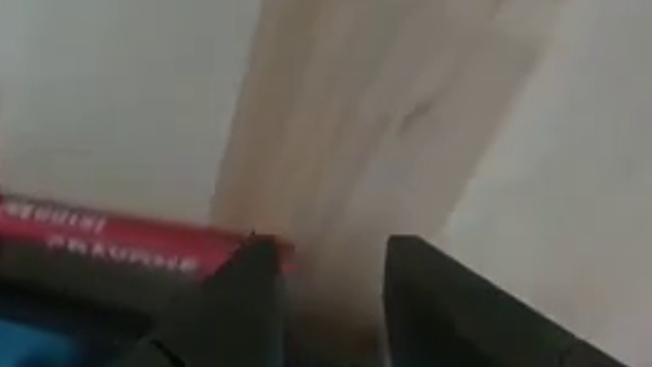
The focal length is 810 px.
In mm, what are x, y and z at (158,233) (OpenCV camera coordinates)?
(-35, 10, 168)

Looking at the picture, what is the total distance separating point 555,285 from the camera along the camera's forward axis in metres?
0.170

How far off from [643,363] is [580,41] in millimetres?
89

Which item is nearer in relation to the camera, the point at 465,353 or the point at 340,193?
the point at 465,353

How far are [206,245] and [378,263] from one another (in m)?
0.036

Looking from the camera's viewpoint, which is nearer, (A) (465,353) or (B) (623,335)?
(A) (465,353)

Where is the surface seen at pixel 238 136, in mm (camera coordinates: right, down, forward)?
(-16, -9, 148)

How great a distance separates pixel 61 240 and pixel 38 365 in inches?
1.04

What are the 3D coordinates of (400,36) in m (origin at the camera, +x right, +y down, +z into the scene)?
(0.012, -0.024, 0.130)

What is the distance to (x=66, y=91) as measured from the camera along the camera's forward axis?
144 mm

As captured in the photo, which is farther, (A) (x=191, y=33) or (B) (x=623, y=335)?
(B) (x=623, y=335)

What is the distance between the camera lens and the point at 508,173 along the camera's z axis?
0.488 ft

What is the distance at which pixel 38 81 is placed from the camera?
143mm

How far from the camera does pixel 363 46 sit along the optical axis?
13.1cm

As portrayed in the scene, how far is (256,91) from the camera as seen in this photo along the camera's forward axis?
14.0cm

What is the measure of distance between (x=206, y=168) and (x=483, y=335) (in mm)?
87

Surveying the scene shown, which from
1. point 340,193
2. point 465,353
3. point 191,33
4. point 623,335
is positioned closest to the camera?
point 465,353

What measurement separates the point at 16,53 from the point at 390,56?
0.215 feet

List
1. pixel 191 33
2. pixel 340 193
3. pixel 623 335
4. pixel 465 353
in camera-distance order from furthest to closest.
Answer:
pixel 623 335, pixel 340 193, pixel 191 33, pixel 465 353

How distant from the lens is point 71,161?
157mm

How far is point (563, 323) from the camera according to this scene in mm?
178

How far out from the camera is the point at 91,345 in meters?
0.165

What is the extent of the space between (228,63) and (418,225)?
51 mm
